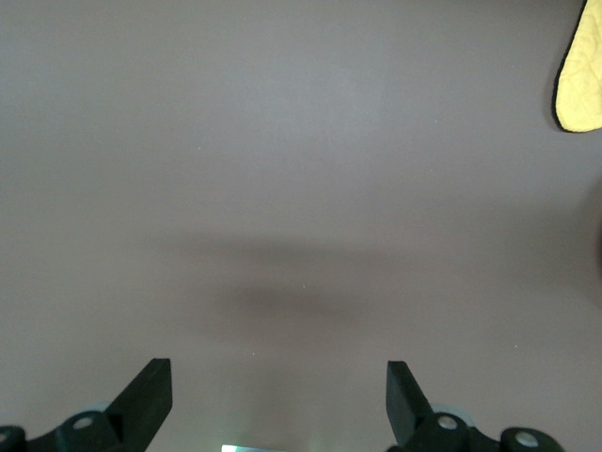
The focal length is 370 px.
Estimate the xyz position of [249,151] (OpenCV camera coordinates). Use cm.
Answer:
(-8.4, -12.3, 56.6)

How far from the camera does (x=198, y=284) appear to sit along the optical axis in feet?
1.99

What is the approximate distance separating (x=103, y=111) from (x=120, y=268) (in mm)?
252

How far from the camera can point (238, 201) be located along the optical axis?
580 millimetres

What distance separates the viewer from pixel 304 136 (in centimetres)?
56.3

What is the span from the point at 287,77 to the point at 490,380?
2.025 ft

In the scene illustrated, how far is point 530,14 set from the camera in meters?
0.53

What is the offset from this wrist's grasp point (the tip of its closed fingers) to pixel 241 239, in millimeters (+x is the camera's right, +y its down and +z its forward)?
(-91, -47, 427)

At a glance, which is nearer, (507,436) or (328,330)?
(507,436)

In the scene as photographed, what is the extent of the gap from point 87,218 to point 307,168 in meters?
0.37

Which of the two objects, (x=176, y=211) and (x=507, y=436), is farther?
(x=176, y=211)

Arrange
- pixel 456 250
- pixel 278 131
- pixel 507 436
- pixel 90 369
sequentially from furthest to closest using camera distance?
pixel 90 369 → pixel 456 250 → pixel 278 131 → pixel 507 436

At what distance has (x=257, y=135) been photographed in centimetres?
56.2

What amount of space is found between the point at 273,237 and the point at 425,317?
29.2 cm

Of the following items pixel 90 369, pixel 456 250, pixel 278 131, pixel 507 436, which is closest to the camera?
pixel 507 436

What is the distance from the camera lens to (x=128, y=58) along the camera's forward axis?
546 millimetres

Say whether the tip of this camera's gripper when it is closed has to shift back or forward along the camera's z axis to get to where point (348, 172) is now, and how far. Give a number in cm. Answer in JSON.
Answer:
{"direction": "forward", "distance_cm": 40.9}

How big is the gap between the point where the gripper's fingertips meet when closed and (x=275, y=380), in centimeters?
51.9

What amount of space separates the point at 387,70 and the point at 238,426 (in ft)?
2.15

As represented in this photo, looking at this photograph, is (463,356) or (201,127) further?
(463,356)

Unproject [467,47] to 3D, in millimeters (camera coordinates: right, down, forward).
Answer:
(245, -273, 541)

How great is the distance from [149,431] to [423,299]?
55.0 centimetres

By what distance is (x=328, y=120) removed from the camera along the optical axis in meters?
0.56

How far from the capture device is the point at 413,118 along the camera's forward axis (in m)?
0.56

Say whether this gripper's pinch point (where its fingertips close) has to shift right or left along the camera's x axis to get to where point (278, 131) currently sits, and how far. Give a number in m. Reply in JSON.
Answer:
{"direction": "left", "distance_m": 0.029}

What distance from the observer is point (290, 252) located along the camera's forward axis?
0.60 metres

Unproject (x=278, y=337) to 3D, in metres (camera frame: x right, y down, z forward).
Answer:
(-0.043, 0.184, 0.625)
